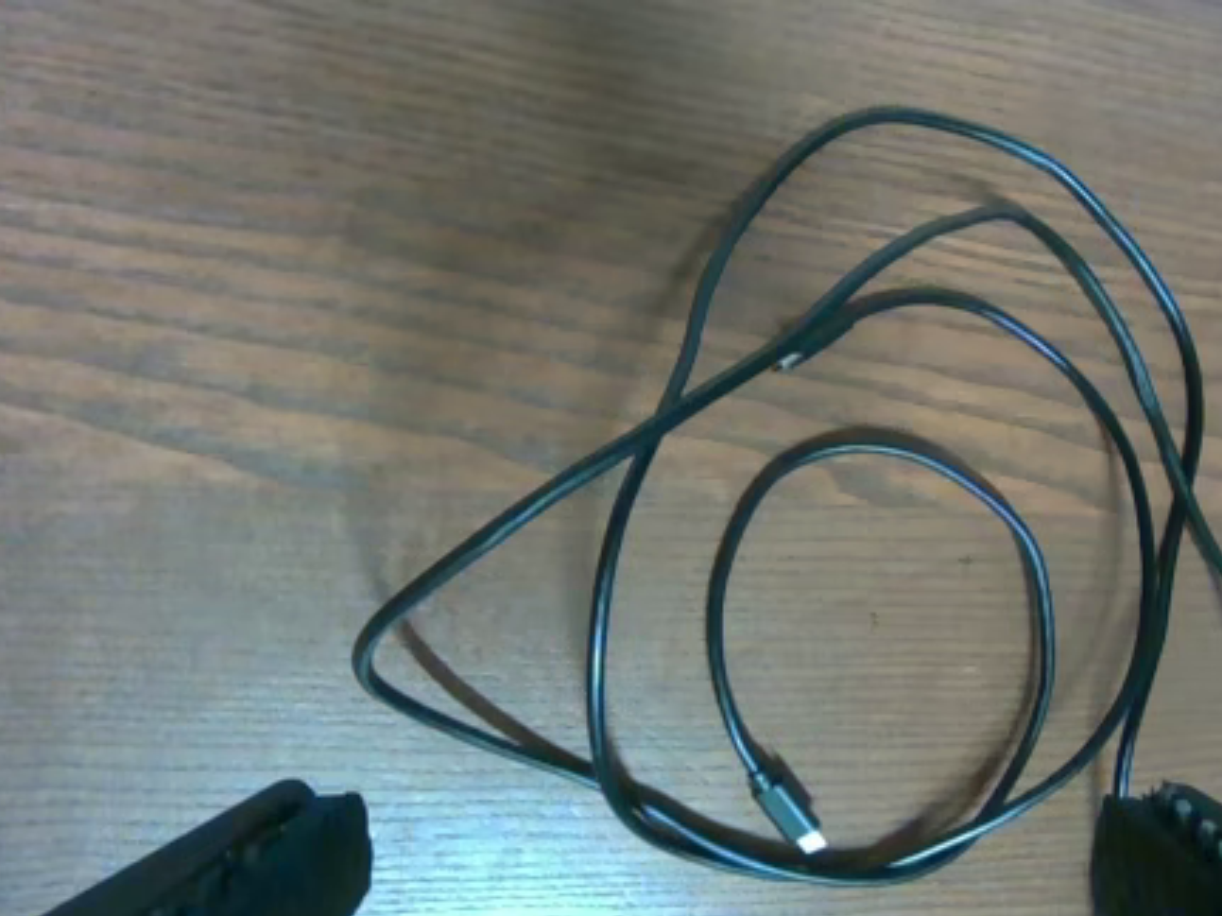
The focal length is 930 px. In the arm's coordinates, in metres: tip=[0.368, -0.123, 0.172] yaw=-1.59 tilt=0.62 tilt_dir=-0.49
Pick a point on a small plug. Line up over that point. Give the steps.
Small plug: at (778, 792)
Going straight down, the gripper lands at: (544, 679)
Offset right in the picture: about 0.070 m
Offset up in the picture: about -0.035 m
Picture right, in the arm's axes = (cos(yaw), sin(yaw)) = (cos(-1.59), sin(-1.59)) = (-0.019, -1.000)
Picture up, in the arm's axes = (-sin(yaw), cos(yaw)) = (1.000, -0.019)
Move = offset right * picture right + offset up * picture up = 0.070 * (-0.019, -1.000) + (-0.035) * (1.000, -0.019) = (-0.036, -0.069) m
Target = tip + move = (0.368, -0.123) + (-0.036, -0.069) = (0.332, -0.192) m
Length of the move = sqrt((-0.036)^2 + (-0.069)^2) = 0.078 m
Lined up before moving (within 0.02 m)? 0.078 >= 0.02, so no
